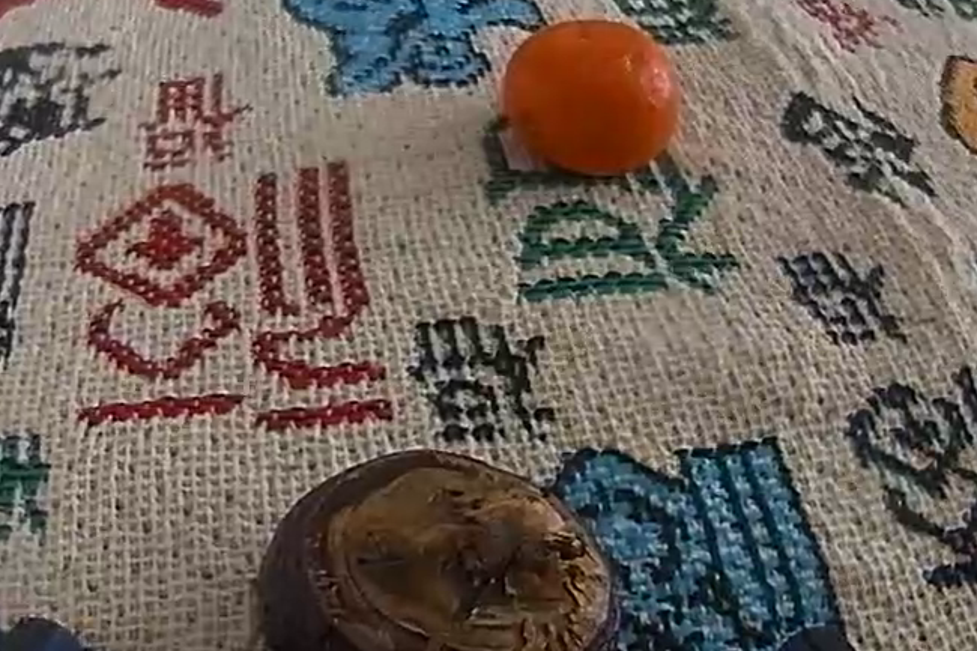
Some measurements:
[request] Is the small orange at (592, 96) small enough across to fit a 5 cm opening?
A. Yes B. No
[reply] A. Yes
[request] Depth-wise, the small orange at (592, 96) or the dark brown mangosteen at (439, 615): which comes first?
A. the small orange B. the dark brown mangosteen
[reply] B. the dark brown mangosteen
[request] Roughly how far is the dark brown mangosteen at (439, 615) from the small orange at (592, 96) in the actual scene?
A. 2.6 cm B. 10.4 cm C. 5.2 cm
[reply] B. 10.4 cm
